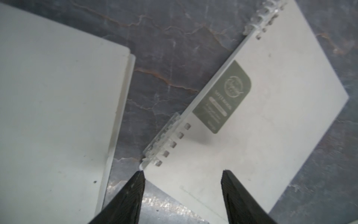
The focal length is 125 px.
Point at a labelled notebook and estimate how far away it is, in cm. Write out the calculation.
Position in the image: (271, 116)
Endpoints: (185, 206), (319, 44)
Span in pixels = √((319 - 185)² + (206 - 44)²) = 210 px
True span ≈ 22.7 cm
Distance = focal length × true span / span in pixels = 125 × 22.7 / 210 = 13.5 cm
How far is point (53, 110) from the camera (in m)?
0.096
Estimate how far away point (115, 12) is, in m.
0.103
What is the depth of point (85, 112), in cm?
10.0
